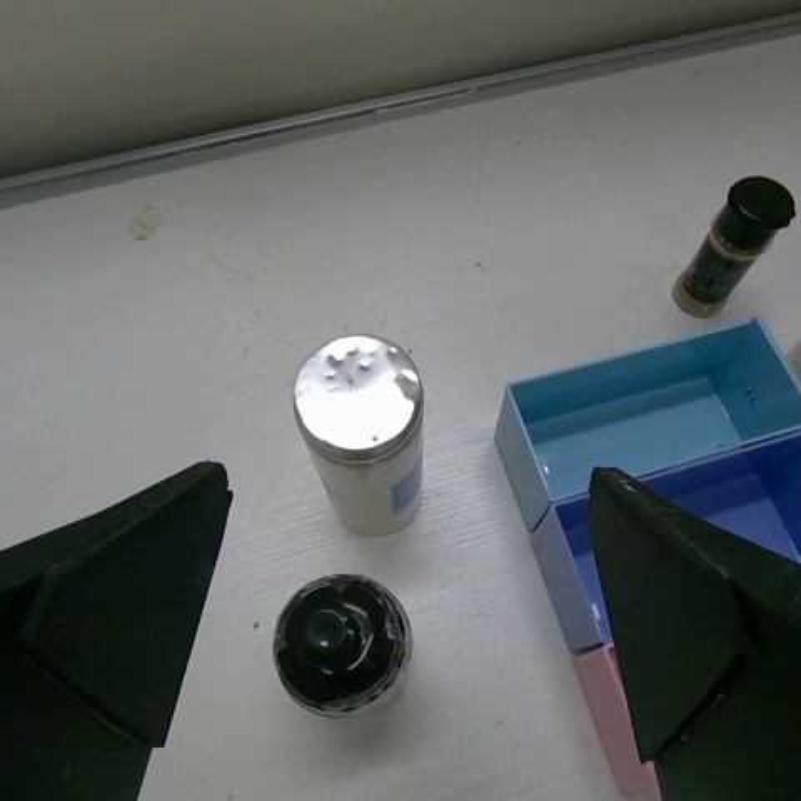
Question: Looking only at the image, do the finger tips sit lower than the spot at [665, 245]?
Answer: Yes.

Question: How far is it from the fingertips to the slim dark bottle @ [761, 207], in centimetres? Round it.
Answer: About 35 centimetres.

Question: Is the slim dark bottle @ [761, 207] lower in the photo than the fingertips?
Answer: No.

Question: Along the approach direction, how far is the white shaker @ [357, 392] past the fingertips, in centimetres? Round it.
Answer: About 11 centimetres.

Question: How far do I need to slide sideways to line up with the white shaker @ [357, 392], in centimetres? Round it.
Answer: 3 centimetres left.

